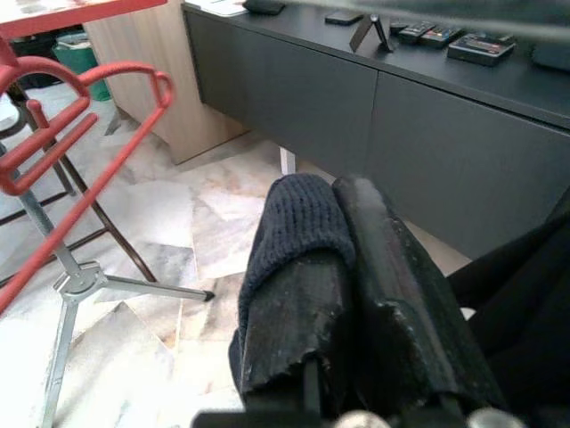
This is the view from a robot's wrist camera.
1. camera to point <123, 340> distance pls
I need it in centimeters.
86.8 centimeters
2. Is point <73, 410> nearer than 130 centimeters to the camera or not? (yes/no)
Yes
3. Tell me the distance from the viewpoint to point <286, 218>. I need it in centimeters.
6.6 centimeters
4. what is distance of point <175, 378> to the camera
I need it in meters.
0.797 meters
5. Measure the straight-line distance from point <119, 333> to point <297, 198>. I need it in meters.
0.958 meters
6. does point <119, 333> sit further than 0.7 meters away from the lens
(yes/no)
Yes
